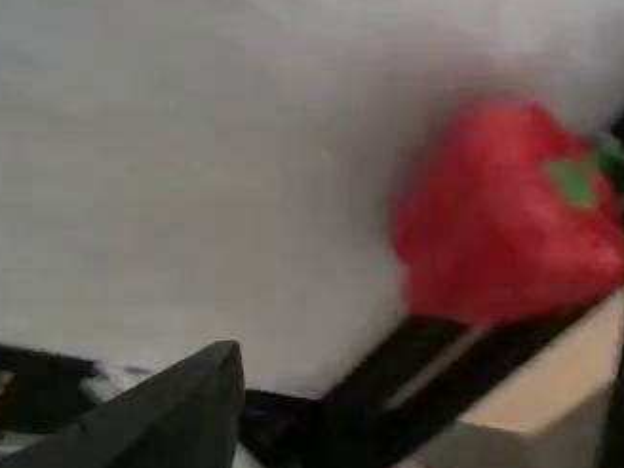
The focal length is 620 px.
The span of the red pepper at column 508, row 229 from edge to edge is 8 cm.
